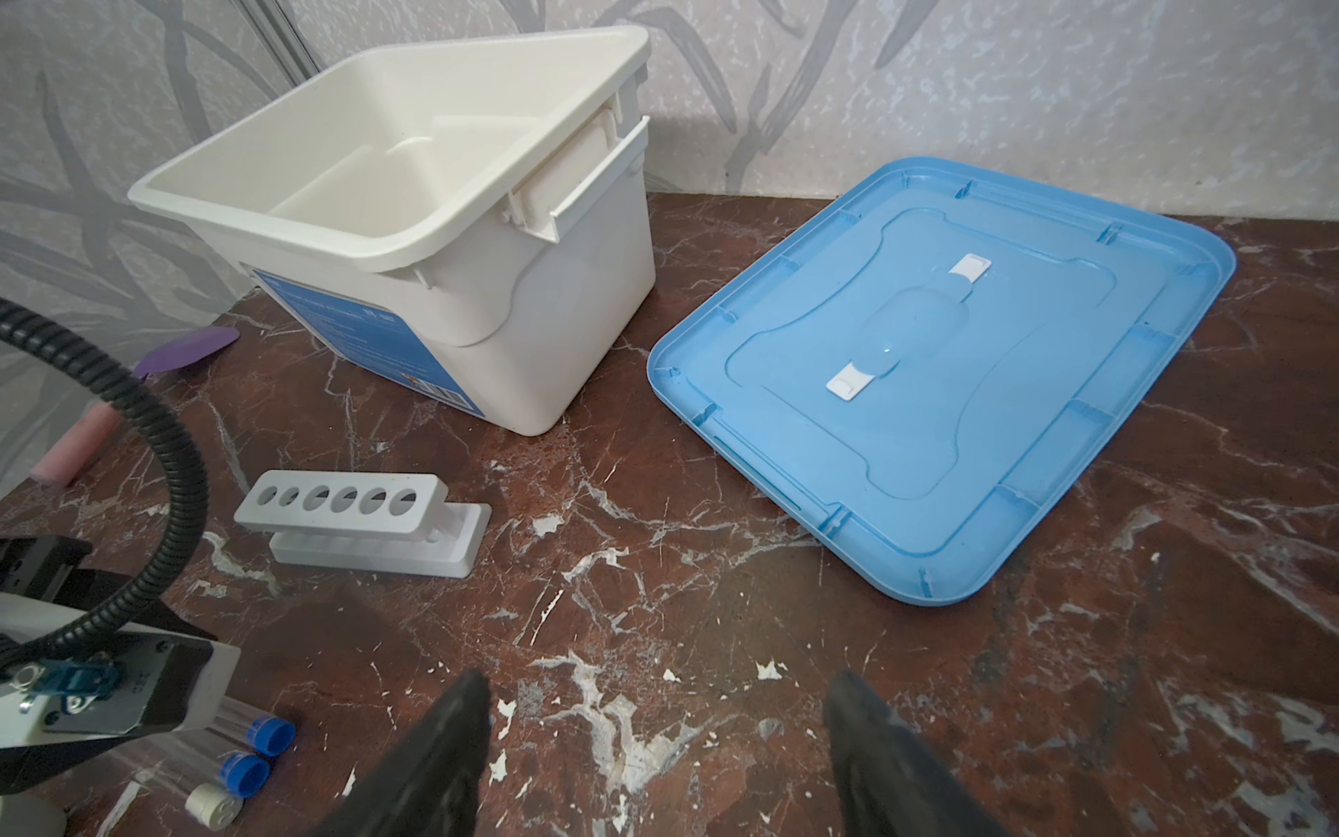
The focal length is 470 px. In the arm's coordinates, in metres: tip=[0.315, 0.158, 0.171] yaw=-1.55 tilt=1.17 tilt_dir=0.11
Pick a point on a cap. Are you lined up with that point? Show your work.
Cap: pixel (211, 803)
Spot straight below the gripper: (723, 775)
Gap right in the picture ≈ -0.263 m
Gap up in the picture ≈ -0.005 m
Picture right, in the arm's axes = (cos(yaw), sin(yaw)) = (cos(-1.55), sin(-1.55)) = (0.021, -1.000)
Picture up, in the arm's axes = (-sin(yaw), cos(yaw)) = (1.000, 0.021)
Move = gap right * picture right + gap up * picture up = -0.263 * (0.021, -1.000) + (-0.005) * (1.000, 0.021) = (-0.011, 0.263) m
Goal = tip + move = (0.315, 0.158) + (-0.011, 0.263) = (0.304, 0.421) m
Length of the move = sqrt((-0.011)^2 + 0.263^2) = 0.263 m
Lined up (within 0.02 m)? 0.263 >= 0.02, so no
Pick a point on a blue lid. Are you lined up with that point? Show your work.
Blue lid: pixel (918, 367)
Spot straight below the gripper: (723, 775)
Gap right in the picture ≈ 0.152 m
Gap up in the picture ≈ 0.203 m
Picture right, in the arm's axes = (cos(yaw), sin(yaw)) = (cos(-1.55), sin(-1.55)) = (0.021, -1.000)
Picture up, in the arm's axes = (-sin(yaw), cos(yaw)) = (1.000, 0.021)
Move = gap right * picture right + gap up * picture up = 0.152 * (0.021, -1.000) + 0.203 * (1.000, 0.021) = (0.206, -0.148) m
Goal = tip + move = (0.315, 0.158) + (0.206, -0.148) = (0.521, 0.010) m
Length of the move = sqrt(0.206^2 + (-0.148)^2) = 0.254 m
Lined up (within 0.02 m)? 0.254 >= 0.02, so no
